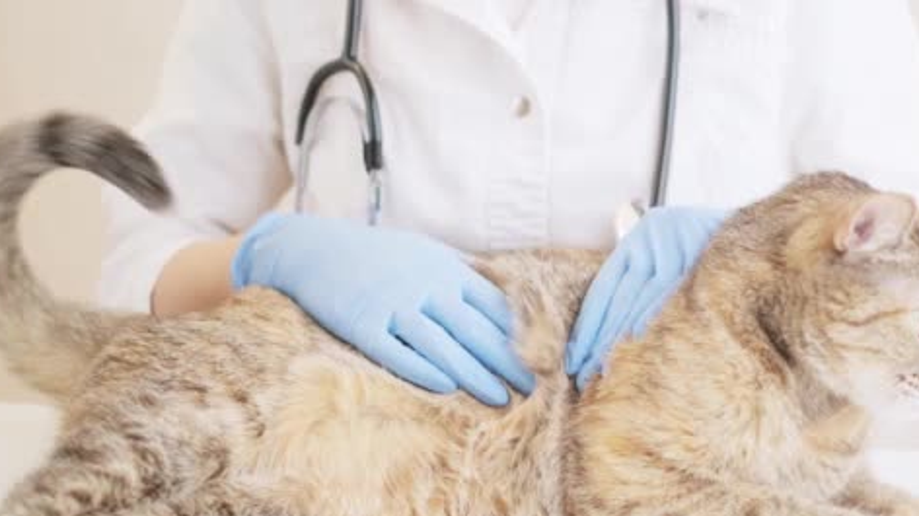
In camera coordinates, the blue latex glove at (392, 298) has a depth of 94.1 cm.
